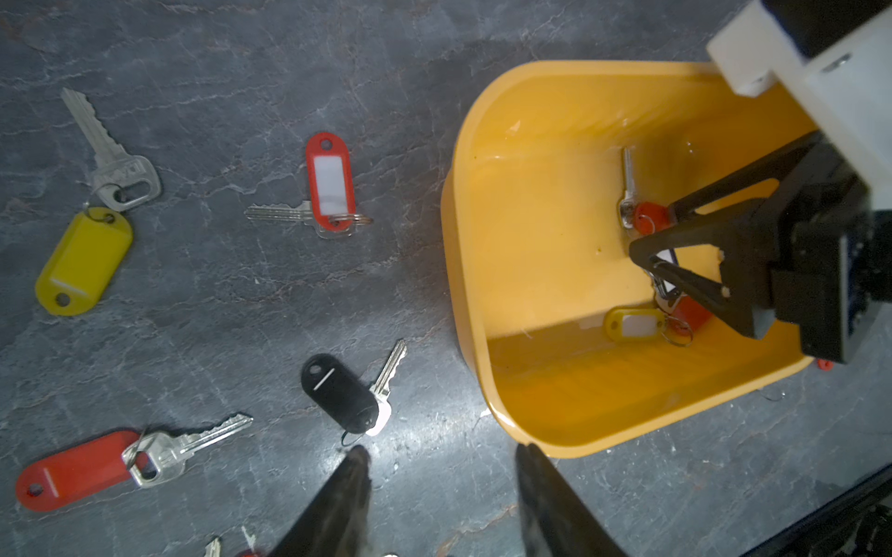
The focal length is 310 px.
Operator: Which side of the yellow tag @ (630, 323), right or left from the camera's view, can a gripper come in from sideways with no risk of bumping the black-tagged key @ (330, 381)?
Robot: right
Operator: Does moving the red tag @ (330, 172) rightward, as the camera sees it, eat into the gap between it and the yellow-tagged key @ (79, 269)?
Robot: no
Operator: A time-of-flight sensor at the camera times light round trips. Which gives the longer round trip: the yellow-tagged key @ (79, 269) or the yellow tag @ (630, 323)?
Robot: the yellow tag
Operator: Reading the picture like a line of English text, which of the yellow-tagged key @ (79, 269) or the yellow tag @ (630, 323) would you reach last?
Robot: the yellow tag
